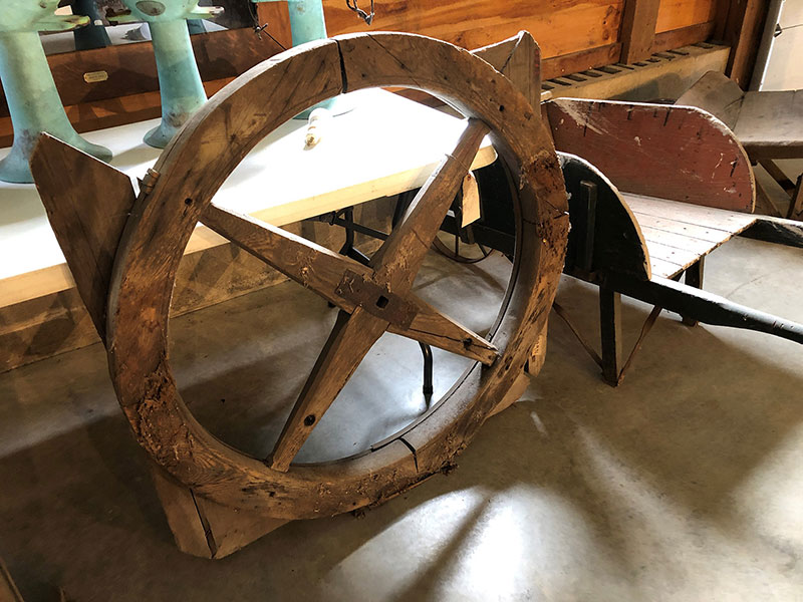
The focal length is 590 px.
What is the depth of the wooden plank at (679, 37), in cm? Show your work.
Opposite edges: (653, 44), (712, 30)
True size ≈ 37.2 cm
Size in pixels = sqrt((712 - 653)^2 + (44 - 30)^2) = 61 px
Distance = focal length * true size / size in pixels = 590 * 37.2 / 61 = 359.8 cm
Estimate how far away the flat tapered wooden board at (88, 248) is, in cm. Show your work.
Opposite edges: (32, 151), (106, 337)
True size ≈ 29.9 cm
Size in pixels = sqrt((106 - 32)^2 + (337 - 151)^2) = 200 px
Distance = focal length * true size / size in pixels = 590 * 29.9 / 200 = 88.2 cm
